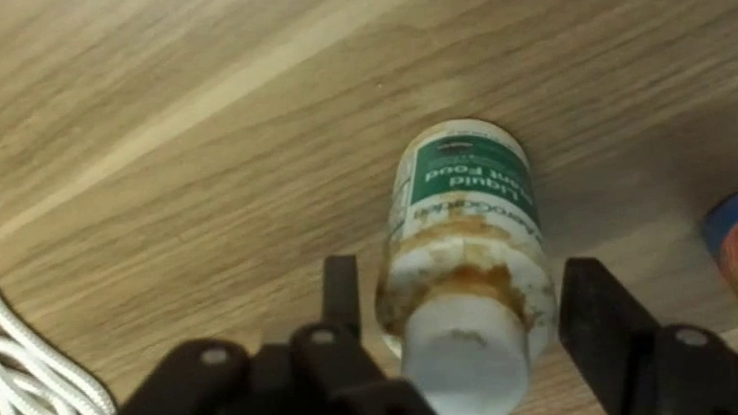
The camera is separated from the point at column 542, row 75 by 20.9 centimetres.
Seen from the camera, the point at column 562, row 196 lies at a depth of 22.7 centimetres.
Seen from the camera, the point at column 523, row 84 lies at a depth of 21.0 centimetres.
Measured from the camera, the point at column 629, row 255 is 23.4 centimetres away.
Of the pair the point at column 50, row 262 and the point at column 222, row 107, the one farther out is the point at column 50, row 262.
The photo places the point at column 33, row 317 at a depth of 27.7 centimetres.
